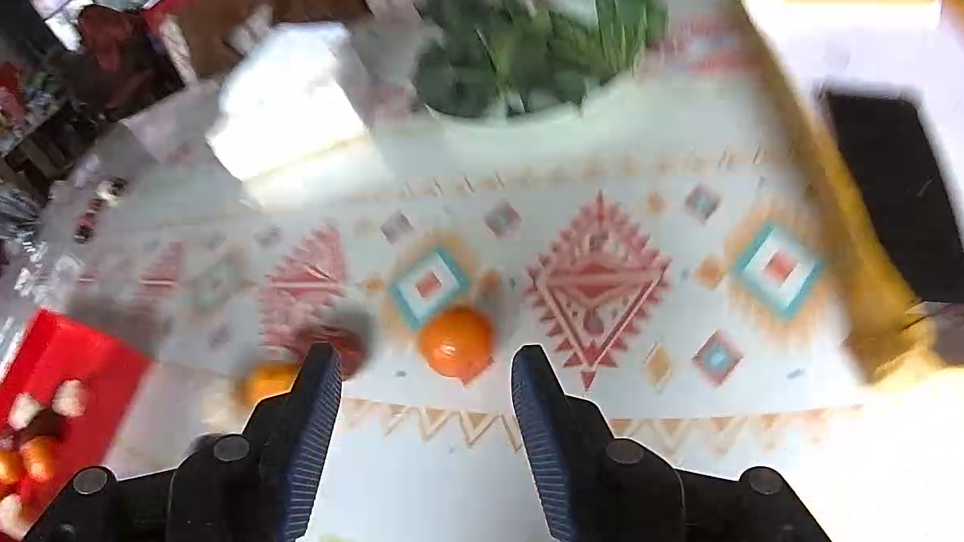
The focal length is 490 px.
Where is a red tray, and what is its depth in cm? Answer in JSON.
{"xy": [60, 349], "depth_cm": 39.7}
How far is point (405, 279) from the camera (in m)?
0.28
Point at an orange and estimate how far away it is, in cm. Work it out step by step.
Position in the image: (454, 342)
Endpoints: (433, 317), (485, 369)
Apparent span = √((485 − 433)² + (369 − 317)²) = 74 px
Actual span ≈ 3.3 cm
Distance = focal length × actual span ÷ apparent span = 490 × 3.3 ÷ 74 = 21.9 cm
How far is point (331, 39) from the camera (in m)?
0.40
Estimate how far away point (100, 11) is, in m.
2.80
